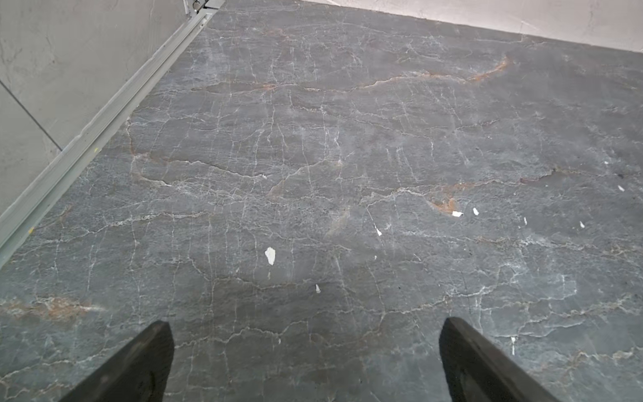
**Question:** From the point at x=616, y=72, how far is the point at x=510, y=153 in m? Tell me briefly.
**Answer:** distance from the point at x=616, y=72 to the point at x=510, y=153 is roughly 0.202 m

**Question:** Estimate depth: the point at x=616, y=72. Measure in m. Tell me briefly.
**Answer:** The camera is separated from the point at x=616, y=72 by 0.310 m.

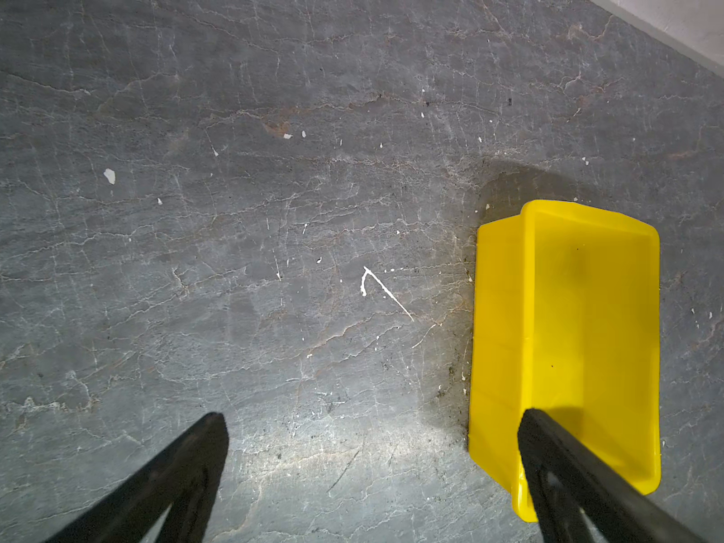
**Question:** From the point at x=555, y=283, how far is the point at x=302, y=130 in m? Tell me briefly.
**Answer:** distance from the point at x=555, y=283 to the point at x=302, y=130 is roughly 0.314 m

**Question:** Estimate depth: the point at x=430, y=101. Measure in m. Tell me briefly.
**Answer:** The camera is separated from the point at x=430, y=101 by 0.301 m.

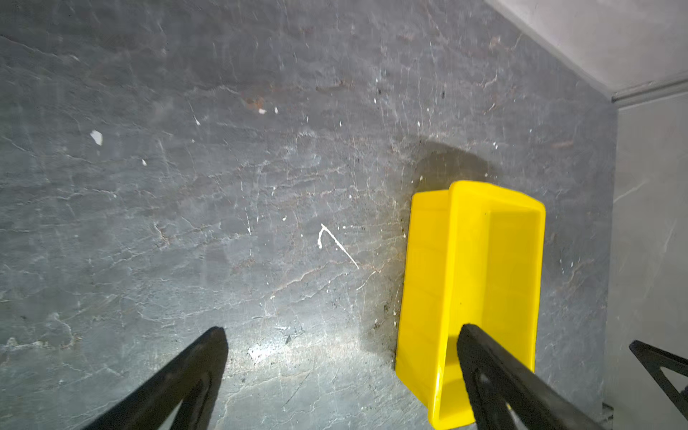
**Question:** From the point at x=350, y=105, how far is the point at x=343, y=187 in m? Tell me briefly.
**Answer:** distance from the point at x=350, y=105 to the point at x=343, y=187 is roughly 0.090 m

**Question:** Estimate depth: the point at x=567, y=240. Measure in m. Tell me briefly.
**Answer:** The camera is separated from the point at x=567, y=240 by 0.490 m.

